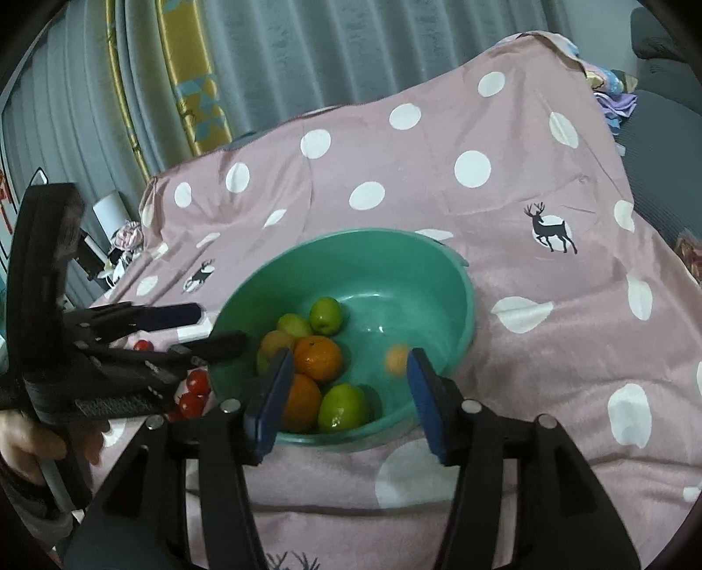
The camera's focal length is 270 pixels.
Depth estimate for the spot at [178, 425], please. roughly 65 mm
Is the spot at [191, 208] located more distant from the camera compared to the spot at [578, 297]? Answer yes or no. yes
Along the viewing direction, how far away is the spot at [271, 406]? roughly 79 mm
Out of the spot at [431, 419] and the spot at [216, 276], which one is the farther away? the spot at [216, 276]
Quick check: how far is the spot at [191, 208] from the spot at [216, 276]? roughly 317 mm
